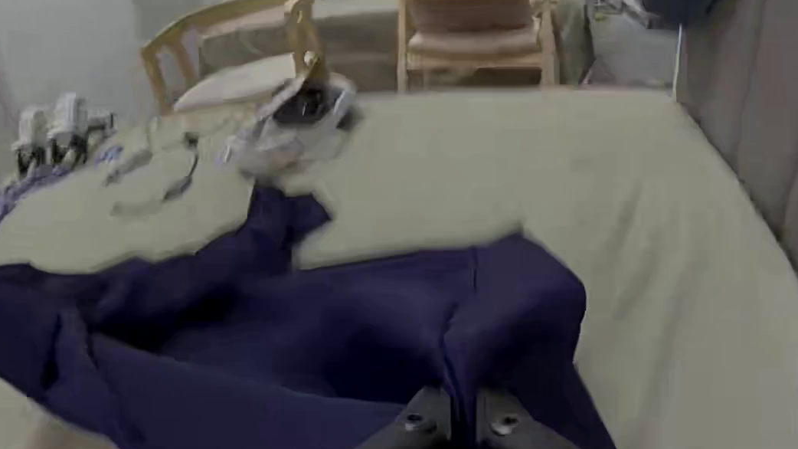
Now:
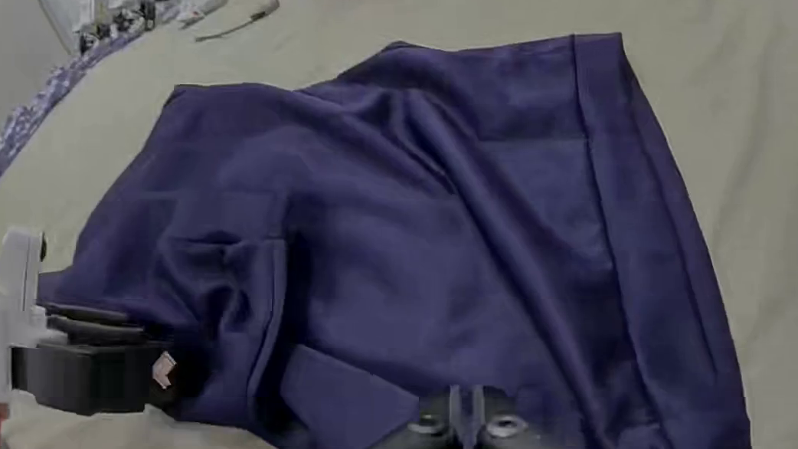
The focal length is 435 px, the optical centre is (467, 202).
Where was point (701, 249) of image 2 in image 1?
out of view
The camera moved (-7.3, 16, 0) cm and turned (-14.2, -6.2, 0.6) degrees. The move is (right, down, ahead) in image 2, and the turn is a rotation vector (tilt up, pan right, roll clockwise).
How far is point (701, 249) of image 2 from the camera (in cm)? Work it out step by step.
In image 1: out of view, so can't triangulate
Depth: about 25.3 cm
